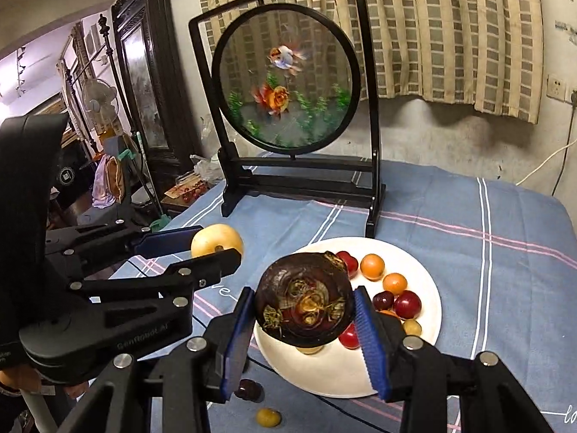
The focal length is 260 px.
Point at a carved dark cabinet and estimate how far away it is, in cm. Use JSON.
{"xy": [151, 75], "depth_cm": 119.3}
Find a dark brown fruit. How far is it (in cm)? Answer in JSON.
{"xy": [303, 298], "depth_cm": 10.6}
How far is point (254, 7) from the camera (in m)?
0.33
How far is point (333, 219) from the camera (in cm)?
53.1
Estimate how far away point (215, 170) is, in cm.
131.7
